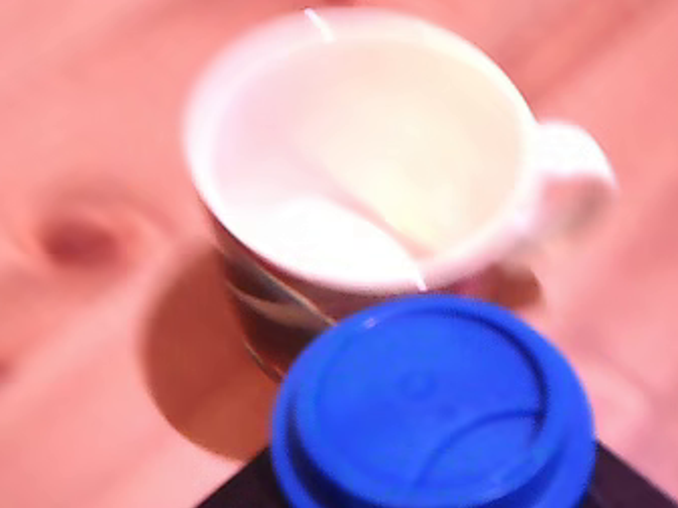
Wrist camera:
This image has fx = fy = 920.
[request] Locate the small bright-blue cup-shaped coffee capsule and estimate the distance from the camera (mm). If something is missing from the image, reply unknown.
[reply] (434,432), 93 mm
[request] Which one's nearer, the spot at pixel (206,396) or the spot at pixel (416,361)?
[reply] spot at pixel (416,361)
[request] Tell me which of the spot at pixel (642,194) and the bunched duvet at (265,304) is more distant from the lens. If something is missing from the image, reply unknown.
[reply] unknown
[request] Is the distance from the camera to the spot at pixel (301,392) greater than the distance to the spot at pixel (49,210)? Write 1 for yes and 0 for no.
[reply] 0
